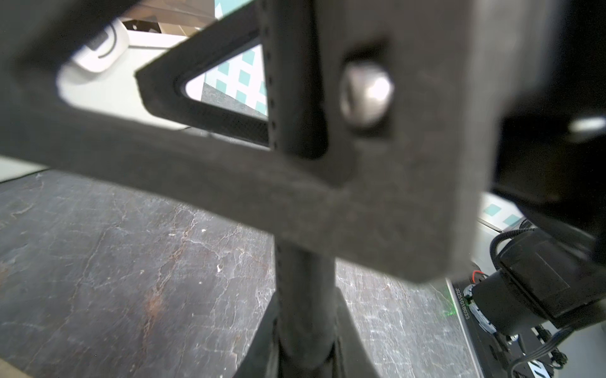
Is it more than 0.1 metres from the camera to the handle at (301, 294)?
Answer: no
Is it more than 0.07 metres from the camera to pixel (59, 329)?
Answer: yes
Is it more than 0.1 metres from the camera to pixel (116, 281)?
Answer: yes
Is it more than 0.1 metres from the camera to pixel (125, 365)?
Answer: yes
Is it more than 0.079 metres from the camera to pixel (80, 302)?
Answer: yes
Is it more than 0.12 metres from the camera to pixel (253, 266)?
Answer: yes
